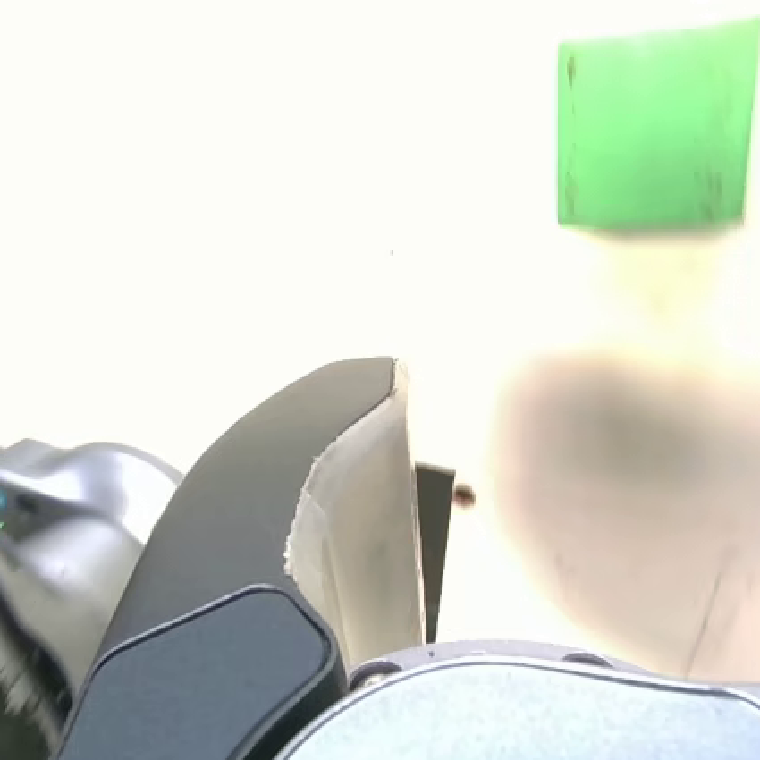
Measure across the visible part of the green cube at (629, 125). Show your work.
Actual span ≈ 3.9 cm
Endpoints: (558, 125), (750, 125)
Span in pixels = 750 - 558 = 192 px
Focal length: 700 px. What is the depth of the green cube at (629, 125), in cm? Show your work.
Depth = focal length × actual span / span in pixels = 700 × 3.9 / 192 = 14.2 cm
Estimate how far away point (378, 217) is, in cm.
21.5
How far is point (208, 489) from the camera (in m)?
0.087
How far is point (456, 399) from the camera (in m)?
0.231
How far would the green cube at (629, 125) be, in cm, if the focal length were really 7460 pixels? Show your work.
Depth = focal length × actual span / span in pixels = 7460 × 3.9 / 192 = 151.5 cm
